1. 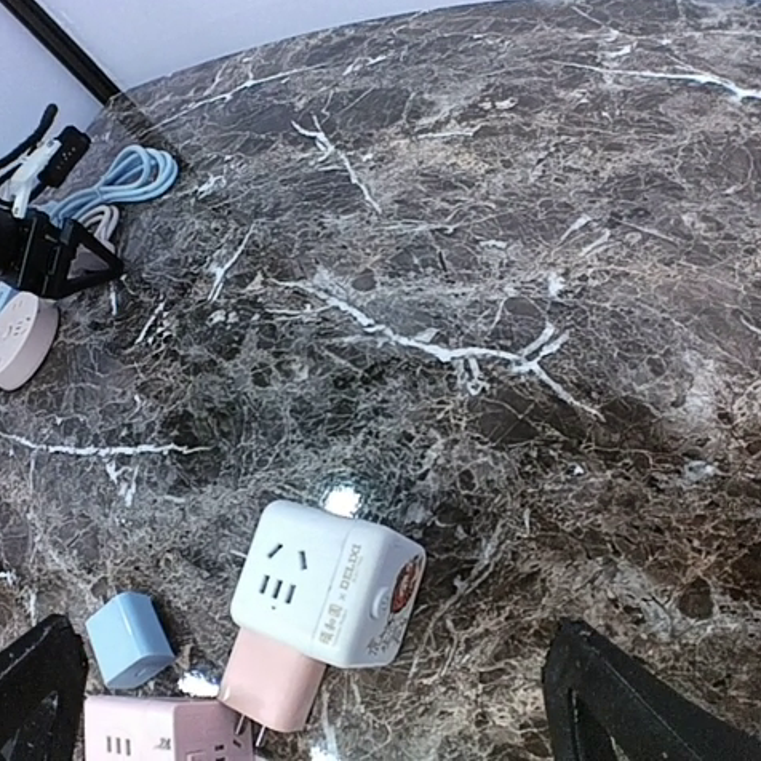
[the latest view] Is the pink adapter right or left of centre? left
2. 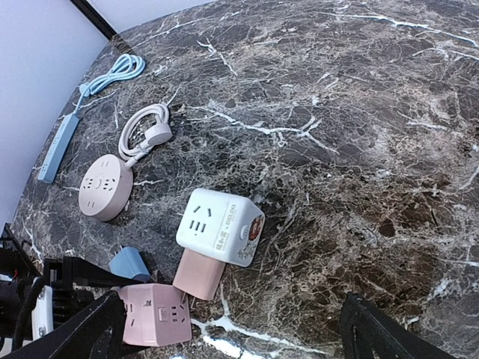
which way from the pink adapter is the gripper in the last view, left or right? right
